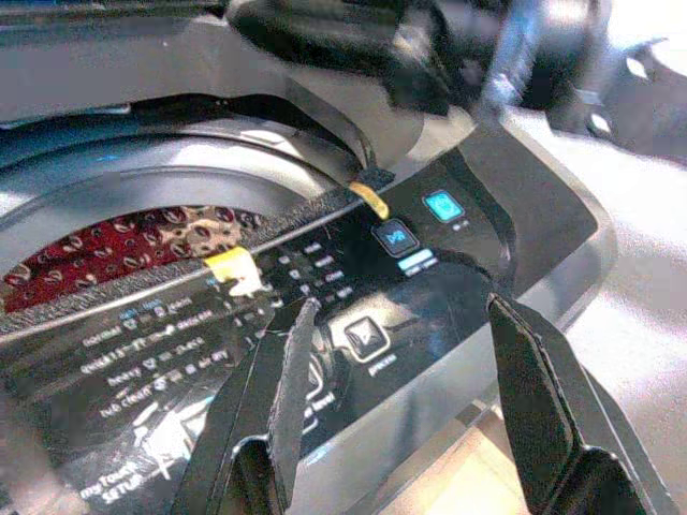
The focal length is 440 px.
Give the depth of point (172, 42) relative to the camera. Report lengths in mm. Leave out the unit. 386
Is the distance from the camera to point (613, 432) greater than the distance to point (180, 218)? no
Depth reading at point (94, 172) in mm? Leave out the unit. 442
